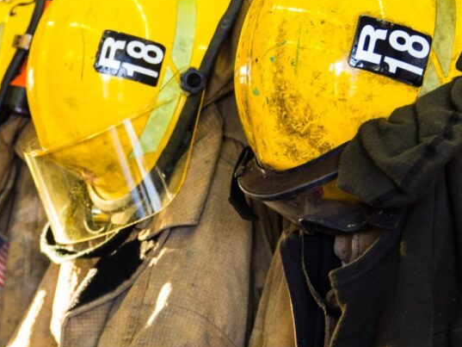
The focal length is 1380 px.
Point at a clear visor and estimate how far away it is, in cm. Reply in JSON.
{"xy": [113, 174], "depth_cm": 157.7}
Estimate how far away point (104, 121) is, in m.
1.540
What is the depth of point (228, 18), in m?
1.539
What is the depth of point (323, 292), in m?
1.352
